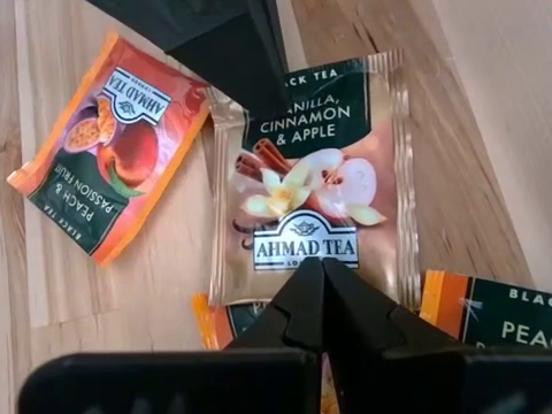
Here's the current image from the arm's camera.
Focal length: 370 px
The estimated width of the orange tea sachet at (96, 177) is 7.5 centimetres.
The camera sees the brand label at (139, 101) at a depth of 14.3 centimetres.
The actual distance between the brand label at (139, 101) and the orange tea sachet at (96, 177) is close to 3.4 centimetres.
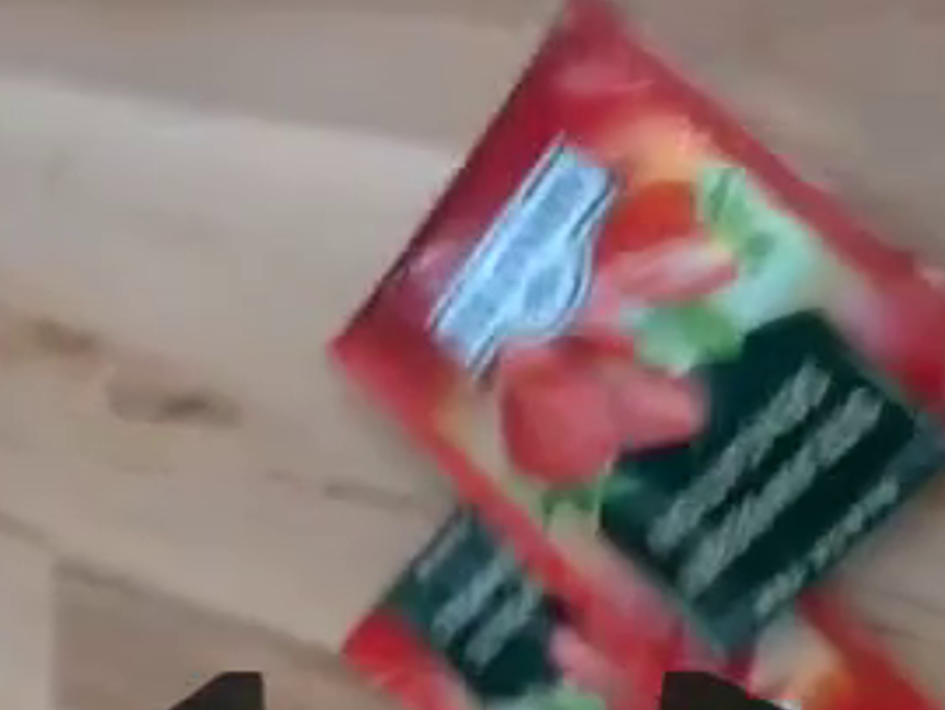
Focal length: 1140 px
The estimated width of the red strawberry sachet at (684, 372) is 7.3 centimetres.
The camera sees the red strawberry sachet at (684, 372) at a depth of 15.1 centimetres.
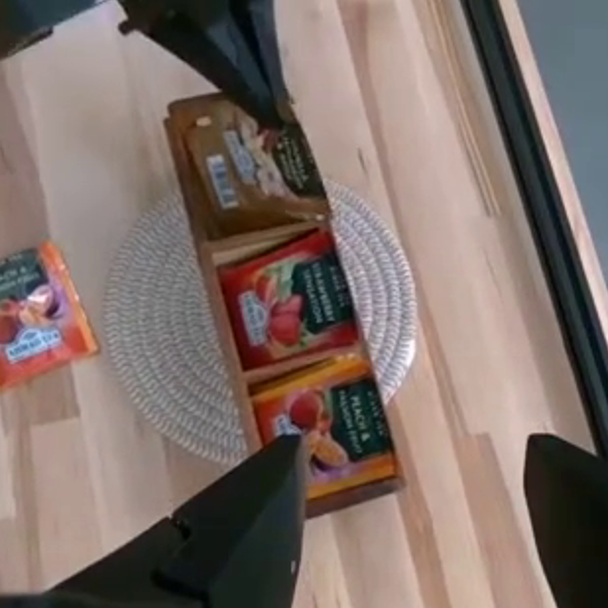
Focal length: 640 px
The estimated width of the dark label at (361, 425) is 3.0 centimetres.
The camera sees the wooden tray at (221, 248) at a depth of 36.4 centimetres.
